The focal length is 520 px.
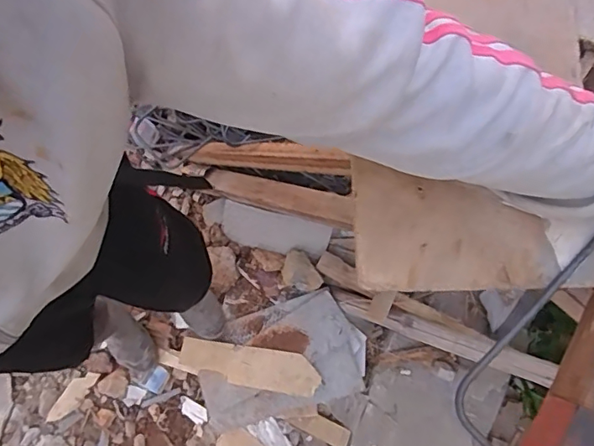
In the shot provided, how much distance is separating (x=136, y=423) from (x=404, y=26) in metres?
1.34

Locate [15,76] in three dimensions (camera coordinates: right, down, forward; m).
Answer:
(-0.101, -0.052, 0.184)

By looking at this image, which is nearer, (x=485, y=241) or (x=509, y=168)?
(x=509, y=168)

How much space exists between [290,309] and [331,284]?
130 millimetres

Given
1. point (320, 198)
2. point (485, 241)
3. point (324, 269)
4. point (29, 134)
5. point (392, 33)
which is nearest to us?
point (29, 134)

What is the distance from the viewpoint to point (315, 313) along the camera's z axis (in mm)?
1373

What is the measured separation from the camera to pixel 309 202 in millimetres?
1163

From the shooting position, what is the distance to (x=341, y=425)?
1.35m

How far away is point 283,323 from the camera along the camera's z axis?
4.503 feet

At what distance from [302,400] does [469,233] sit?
3.357ft

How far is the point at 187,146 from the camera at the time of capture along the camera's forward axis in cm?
135.0

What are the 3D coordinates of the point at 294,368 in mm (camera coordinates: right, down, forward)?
(-5, 378, 1339)

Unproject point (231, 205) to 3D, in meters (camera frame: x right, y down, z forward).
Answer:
(-0.179, -0.047, 1.402)

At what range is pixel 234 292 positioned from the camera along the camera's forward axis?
1.40 metres

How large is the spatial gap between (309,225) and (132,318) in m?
0.52

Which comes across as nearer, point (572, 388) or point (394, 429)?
point (572, 388)

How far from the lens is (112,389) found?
4.457ft

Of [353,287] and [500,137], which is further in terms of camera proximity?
[353,287]

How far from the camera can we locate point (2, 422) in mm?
1291

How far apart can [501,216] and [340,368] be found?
3.282 ft

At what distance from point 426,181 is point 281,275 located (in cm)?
100.5

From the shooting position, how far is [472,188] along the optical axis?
421 millimetres

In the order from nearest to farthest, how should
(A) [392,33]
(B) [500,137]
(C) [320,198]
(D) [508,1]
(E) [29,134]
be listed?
1. (E) [29,134]
2. (A) [392,33]
3. (B) [500,137]
4. (D) [508,1]
5. (C) [320,198]
